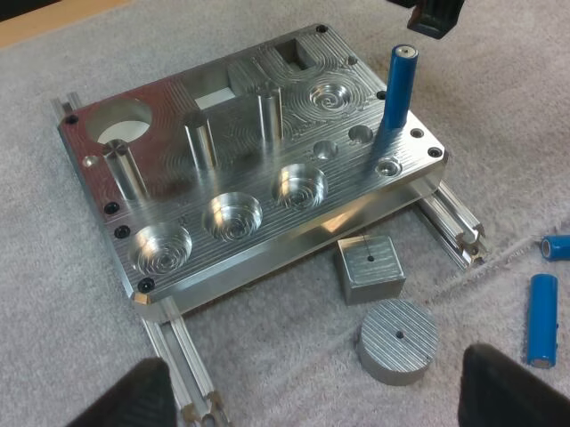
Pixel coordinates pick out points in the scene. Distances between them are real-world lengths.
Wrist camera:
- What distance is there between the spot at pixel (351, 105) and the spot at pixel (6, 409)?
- 324 mm or so.
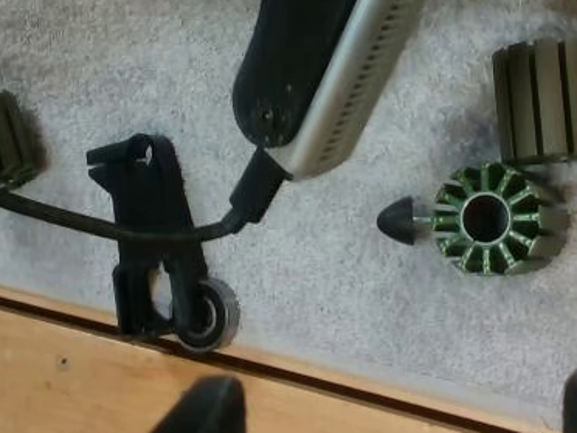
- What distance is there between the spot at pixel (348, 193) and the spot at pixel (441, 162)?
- 43 mm or so.
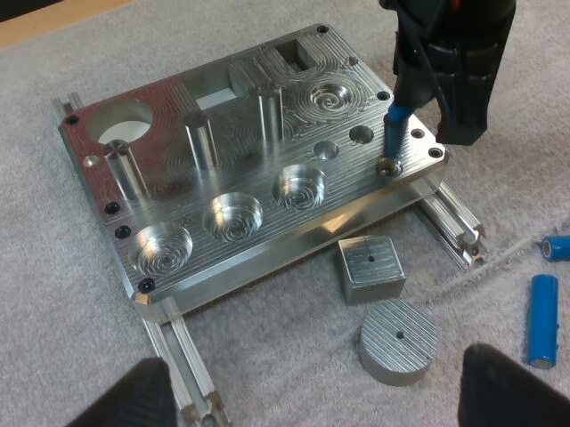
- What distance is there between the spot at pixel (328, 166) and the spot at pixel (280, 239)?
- 69 mm or so.
